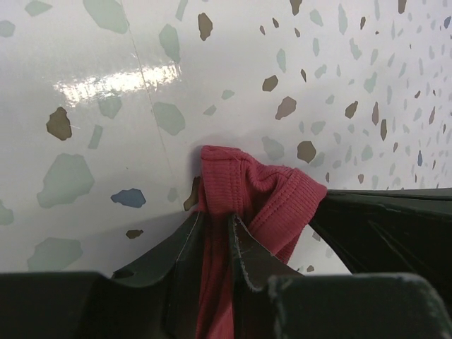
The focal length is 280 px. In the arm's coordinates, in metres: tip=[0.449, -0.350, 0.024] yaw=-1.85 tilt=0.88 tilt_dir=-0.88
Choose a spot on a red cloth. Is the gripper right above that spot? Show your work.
Red cloth: at (275, 199)
Spot straight below the gripper: (215, 217)
Offset right in the picture ≈ 0.024 m
Offset up in the picture ≈ 0.011 m
Picture right, in the arm's axes = (cos(yaw), sin(yaw)) = (cos(-1.85), sin(-1.85)) = (-0.276, -0.961)
Picture up, in the arm's axes = (-sin(yaw), cos(yaw)) = (0.961, -0.276)
Move = offset right * picture right + offset up * picture up = 0.024 * (-0.276, -0.961) + 0.011 * (0.961, -0.276) = (0.004, -0.026) m
Goal = tip + move = (0.449, -0.350) + (0.004, -0.026) = (0.453, -0.376) m
Length of the move = sqrt(0.004^2 + (-0.026)^2) = 0.026 m
Lined up (within 0.02 m)? 0.026 >= 0.02, so no
